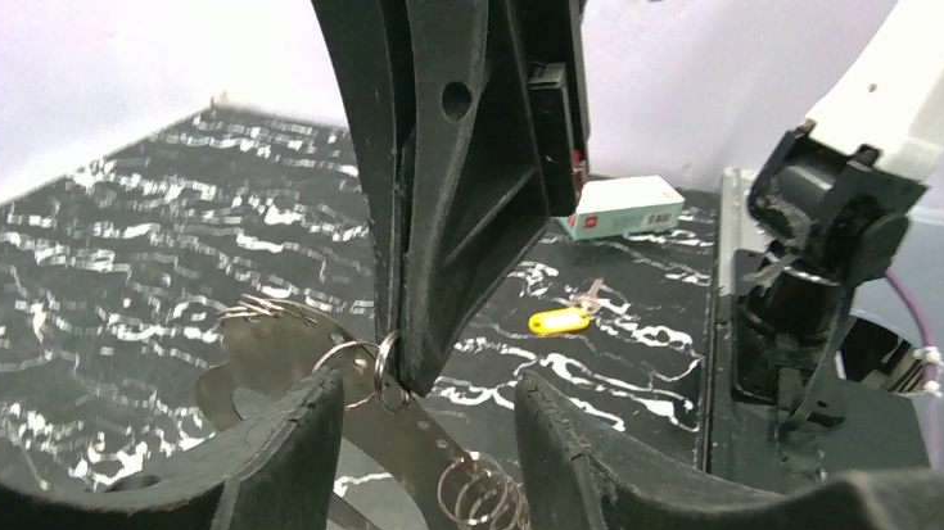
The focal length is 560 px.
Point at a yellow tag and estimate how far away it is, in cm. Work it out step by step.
Location: (568, 320)
Edge pixels: (529, 325), (589, 317)
Size in pixels = √((589 - 529)² + (325 - 317)²) = 61 px
Real size ≈ 5.0 cm
Distance from the camera = focal length × real size / size in pixels = 560 × 5.0 / 61 = 45.9 cm
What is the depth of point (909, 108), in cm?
31.1
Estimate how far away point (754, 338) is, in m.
0.419
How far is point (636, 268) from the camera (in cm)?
50.6
